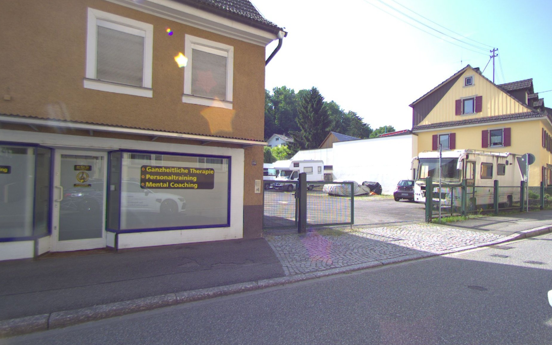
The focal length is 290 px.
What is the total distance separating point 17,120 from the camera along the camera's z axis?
472cm

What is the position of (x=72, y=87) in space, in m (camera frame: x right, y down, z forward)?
(-3.98, -1.60, 5.78)

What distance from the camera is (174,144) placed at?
6.74 metres

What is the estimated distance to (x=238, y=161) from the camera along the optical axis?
7.58 meters

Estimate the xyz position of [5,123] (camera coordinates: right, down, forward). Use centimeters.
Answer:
(-480, -83, 525)

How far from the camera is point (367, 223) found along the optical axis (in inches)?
390

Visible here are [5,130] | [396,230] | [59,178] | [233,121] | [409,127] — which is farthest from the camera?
[409,127]

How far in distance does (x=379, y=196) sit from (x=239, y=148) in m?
17.5

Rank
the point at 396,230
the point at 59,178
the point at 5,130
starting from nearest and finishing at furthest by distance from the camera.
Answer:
the point at 5,130, the point at 59,178, the point at 396,230

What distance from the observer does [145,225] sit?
6497 millimetres

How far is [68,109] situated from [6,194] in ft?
5.95

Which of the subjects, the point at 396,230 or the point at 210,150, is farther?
the point at 396,230

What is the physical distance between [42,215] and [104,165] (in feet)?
4.79

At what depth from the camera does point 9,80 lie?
17.3 ft

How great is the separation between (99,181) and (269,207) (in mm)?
8219

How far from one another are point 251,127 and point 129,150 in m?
3.00

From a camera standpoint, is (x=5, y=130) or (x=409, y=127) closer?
(x=5, y=130)

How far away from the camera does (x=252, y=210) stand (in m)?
7.77

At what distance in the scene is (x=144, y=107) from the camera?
253 inches

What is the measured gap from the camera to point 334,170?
3117 cm

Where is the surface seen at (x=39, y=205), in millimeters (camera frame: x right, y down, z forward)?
(-4688, 621, 5847)

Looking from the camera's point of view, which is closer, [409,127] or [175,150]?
[175,150]

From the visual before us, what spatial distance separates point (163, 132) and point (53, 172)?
2442 mm
